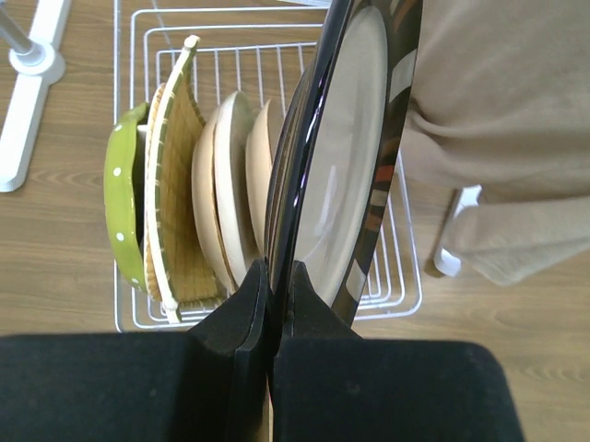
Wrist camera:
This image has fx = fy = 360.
Estimate the distance that separates the spot at pixel (450,86) and the spot at pixel (539,64). (Unit: millimeters) 115 millimetres
For the spot at pixel (450,86) and the spot at pixel (539,64), which is farther from the camera? the spot at pixel (450,86)
the depth at the spot at pixel (439,233) (millimeters)? 506 millimetres
What is the range offset of the spot at pixel (418,79) behind the spot at pixel (109,165) (millimeters)? 107 millimetres
If I'm looking through this camera, how far away is the spot at pixel (163,134) (millimeters)? 264 millimetres
Guess how far the spot at pixel (574,239) is from the lens. (Unit: millimeters) 234 millimetres
Distance of the spot at pixel (574,239) relative to the spot at pixel (418,79) (millimeters)? 238 millimetres
